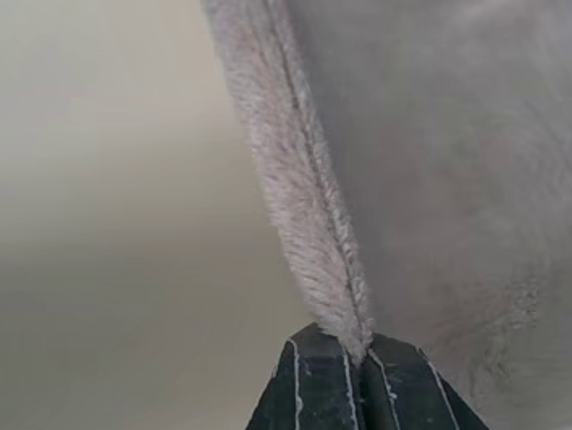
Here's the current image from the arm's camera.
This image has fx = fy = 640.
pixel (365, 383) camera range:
7.7 centimeters
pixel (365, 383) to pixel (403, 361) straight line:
0.6 centimeters
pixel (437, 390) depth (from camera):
7.3 centimeters
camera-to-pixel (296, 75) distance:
9.5 centimeters
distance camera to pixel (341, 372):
7.7 centimeters
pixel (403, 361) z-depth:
7.8 centimeters
